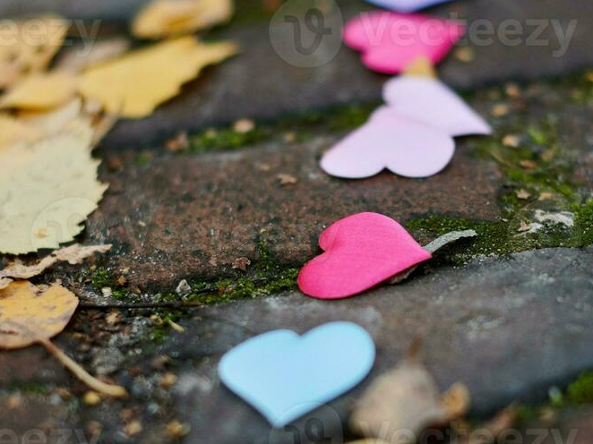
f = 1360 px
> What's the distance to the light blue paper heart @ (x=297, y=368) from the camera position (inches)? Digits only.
12.5
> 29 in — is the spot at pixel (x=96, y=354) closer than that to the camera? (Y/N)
Y
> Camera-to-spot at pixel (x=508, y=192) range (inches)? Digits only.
14.6
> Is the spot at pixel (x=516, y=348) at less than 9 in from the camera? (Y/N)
N
